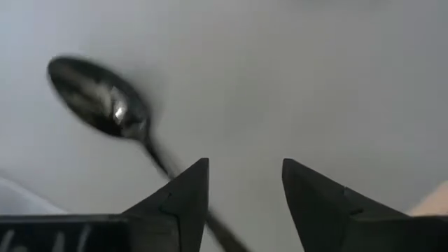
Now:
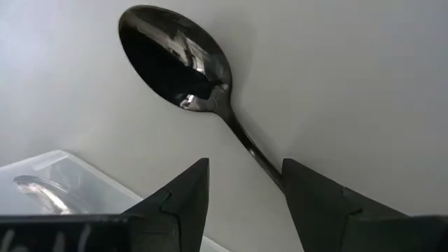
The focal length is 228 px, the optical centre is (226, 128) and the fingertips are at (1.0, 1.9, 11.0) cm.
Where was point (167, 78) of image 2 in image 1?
[94, 113]
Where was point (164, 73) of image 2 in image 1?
[91, 108]
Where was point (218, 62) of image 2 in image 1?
[136, 105]
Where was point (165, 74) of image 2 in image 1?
[92, 109]
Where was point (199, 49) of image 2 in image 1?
[121, 93]
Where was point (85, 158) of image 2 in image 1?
[11, 177]
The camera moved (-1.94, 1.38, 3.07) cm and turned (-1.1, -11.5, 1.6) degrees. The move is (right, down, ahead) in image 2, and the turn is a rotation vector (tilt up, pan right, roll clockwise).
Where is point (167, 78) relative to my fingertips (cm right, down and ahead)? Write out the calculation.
Same point in image 1: (94, 113)
Lens distortion: small
Corrected for the turn = (94, 113) rotated by (1.1, 11.5, -1.6) degrees = (149, 113)
Disparity in y = 113 - 78 = 35 px
Pixels from centre = 113 - 128 = -15 px
Depth = (focal length * move down - pixels from centre * move ahead) / disparity = (228 * 1.38 - (-15) * 3.07) / 35 = (314.64 - (-46.05)) / 35 = 360.69 / 35 = 10.3 cm
Right of the camera = (x - centre x) * depth / focal length = (167 - 226) * 10.3 / 228 = -2.7 cm
Down from the camera = (y - centre y) * depth / focal length = (78 - 128) * 10.3 / 228 = -2.3 cm
From the fingertips = (right, down, depth) - fingertips = (-2.7, -2.3, 10.3) - (1.0, 1.9, 11.0) = (-3.7, -4.2, -0.7) cm
Between the fingers? no
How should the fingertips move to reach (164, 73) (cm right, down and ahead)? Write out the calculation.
Same point in image 1: (91, 108)
Lens distortion: small
Corrected for the turn = (91, 108) rotated by (1.1, 11.5, -1.6) degrees = (146, 108)
Disparity in y = 108 - 73 = 35 px
Pixels from centre = 108 - 128 = -20 px
Depth = (focal length * move down - pixels from centre * move ahead) / disparity = (228 * 1.38 - (-20) * 3.07) / 35 = (314.64 - (-61.4)) / 35 = 376.04 / 35 = 10.7 cm
Right of the camera = (x - centre x) * depth / focal length = (164 - 226) * 10.7 / 228 = -2.9 cm
Down from the camera = (y - centre y) * depth / focal length = (73 - 128) * 10.7 / 228 = -2.6 cm
From the fingertips = (right, down, depth) - fingertips = (-2.9, -2.6, 10.7) - (1.0, 1.9, 11.0) = (-3.9, -4.5, -0.3) cm
Between the fingers? no
